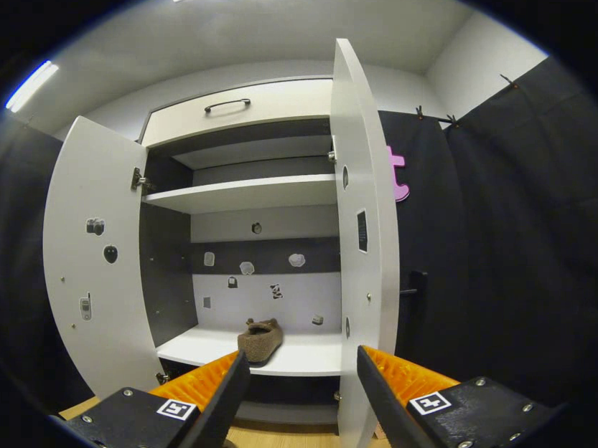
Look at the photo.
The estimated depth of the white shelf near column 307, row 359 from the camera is 44.8 cm.
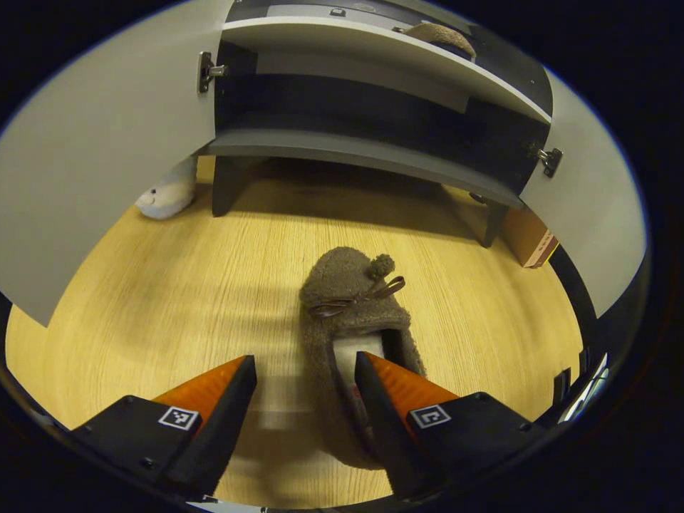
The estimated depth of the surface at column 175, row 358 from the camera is 13.0 cm.
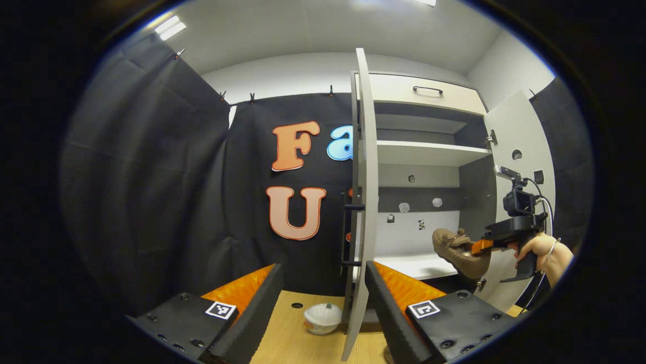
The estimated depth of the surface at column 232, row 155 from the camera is 94.8 cm.
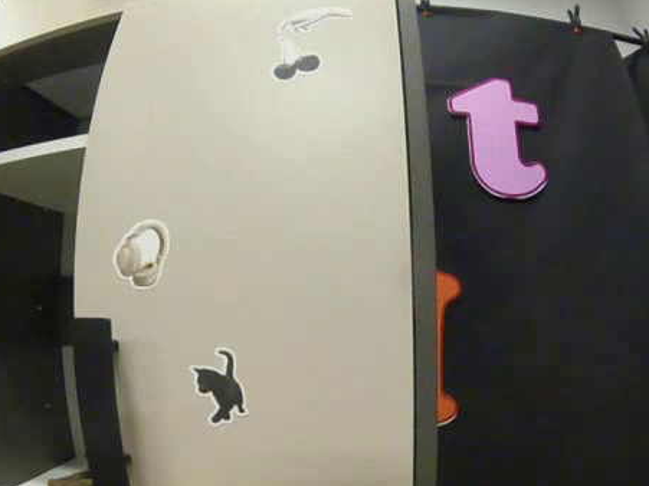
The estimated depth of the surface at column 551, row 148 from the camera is 97.1 cm.
